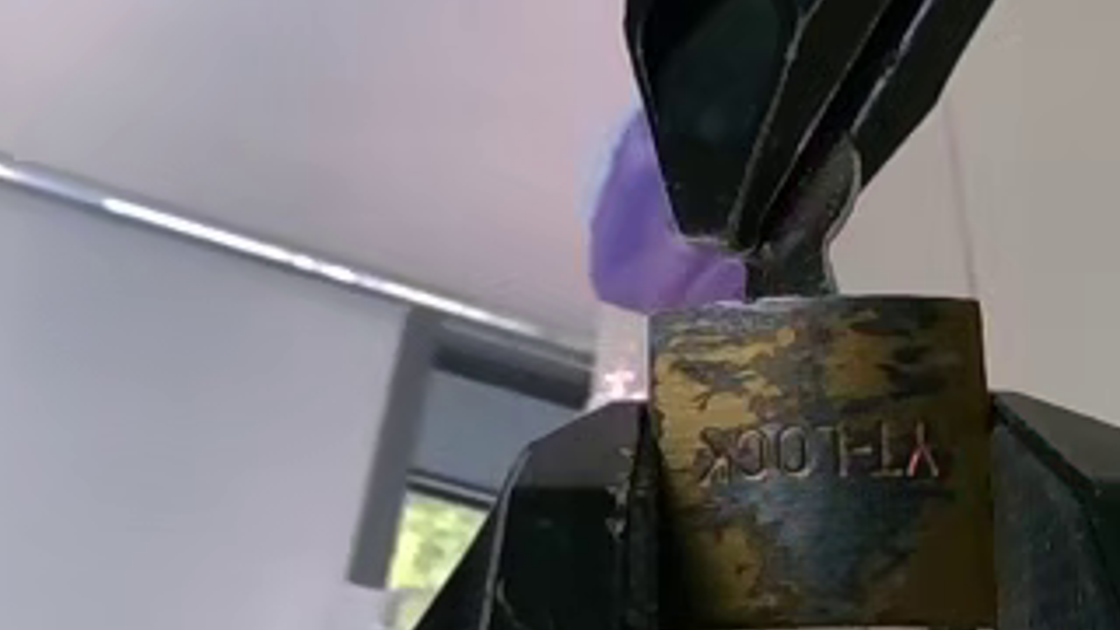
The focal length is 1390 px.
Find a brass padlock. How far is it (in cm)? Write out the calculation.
Location: (820, 425)
Edges: (824, 299), (824, 628)
Apparent size = 628 - 299 = 329 px
True size ~ 2.3 cm
Depth = focal length * true size / apparent size = 1390 * 2.3 / 329 = 9.7 cm
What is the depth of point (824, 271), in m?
0.106
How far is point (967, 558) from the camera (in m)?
0.093
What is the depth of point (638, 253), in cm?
60.5
